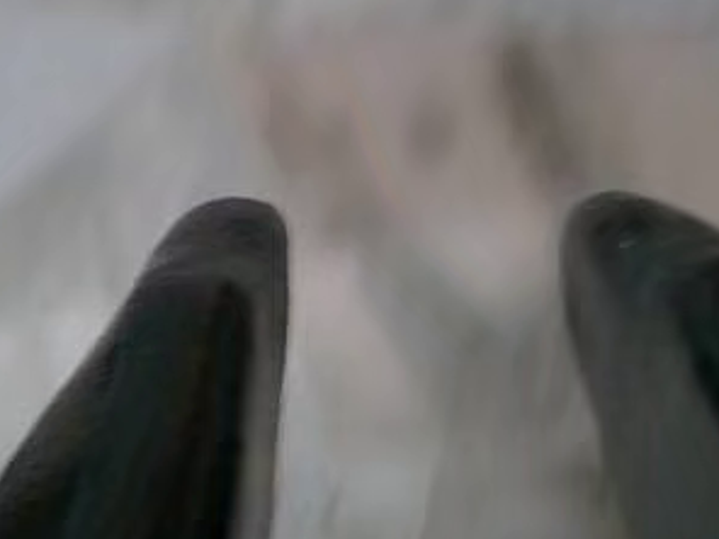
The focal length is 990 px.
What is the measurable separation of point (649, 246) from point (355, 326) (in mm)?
658

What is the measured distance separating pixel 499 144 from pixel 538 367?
178 mm

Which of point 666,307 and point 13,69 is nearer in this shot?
point 666,307

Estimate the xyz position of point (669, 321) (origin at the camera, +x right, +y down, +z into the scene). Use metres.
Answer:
(0.023, 0.004, 0.074)

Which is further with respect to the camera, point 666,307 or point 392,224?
point 392,224

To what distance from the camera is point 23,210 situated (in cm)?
78.6

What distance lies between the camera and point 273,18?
796 mm

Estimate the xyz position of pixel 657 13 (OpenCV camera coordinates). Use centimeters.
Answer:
(24.8, -21.3, 80.7)

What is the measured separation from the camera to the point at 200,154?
2.552 feet

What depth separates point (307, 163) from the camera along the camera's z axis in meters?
0.77

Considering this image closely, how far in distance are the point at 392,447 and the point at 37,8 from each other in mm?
465

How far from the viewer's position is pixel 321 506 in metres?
0.72

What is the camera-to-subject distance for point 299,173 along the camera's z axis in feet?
2.52

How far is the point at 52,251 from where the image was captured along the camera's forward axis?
776mm

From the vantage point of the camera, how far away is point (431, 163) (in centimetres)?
77.4

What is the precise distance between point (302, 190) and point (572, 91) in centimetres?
23.5

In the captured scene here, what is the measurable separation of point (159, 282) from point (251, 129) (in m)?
0.72

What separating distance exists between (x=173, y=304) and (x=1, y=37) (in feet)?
2.70

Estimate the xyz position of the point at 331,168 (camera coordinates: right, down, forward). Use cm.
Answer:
(-2.2, -7.9, 77.0)

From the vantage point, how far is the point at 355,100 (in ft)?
2.57
